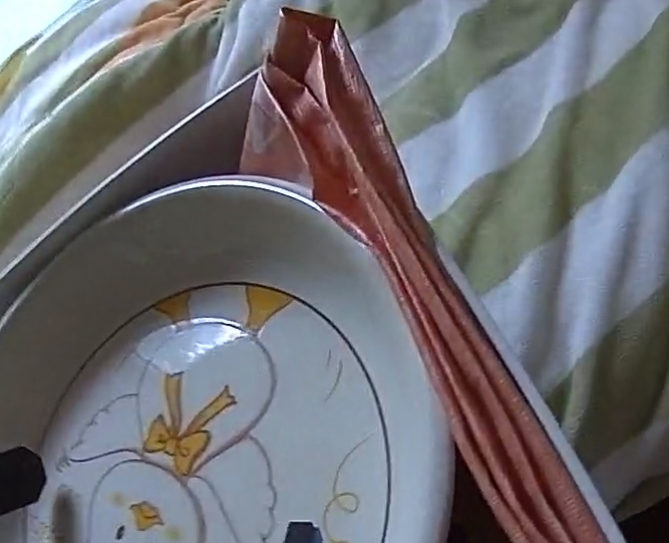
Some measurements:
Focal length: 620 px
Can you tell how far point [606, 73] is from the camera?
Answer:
38 centimetres.
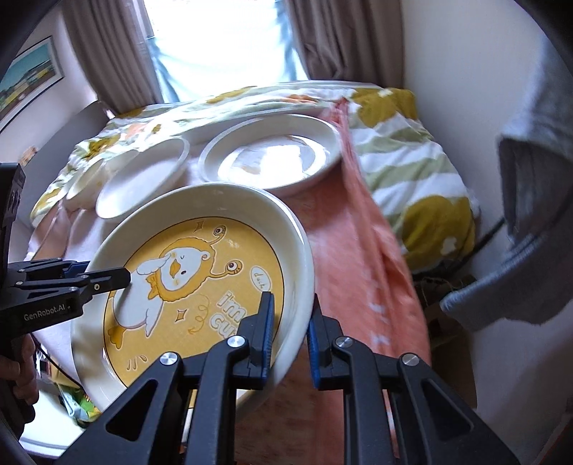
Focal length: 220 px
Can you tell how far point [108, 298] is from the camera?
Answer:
15 centimetres.
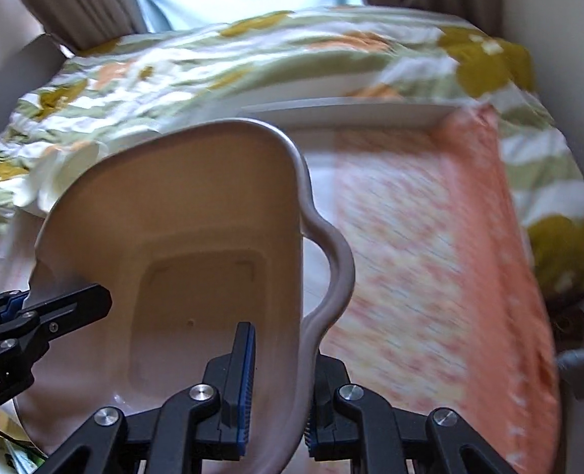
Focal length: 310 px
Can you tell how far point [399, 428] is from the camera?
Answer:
6 centimetres.
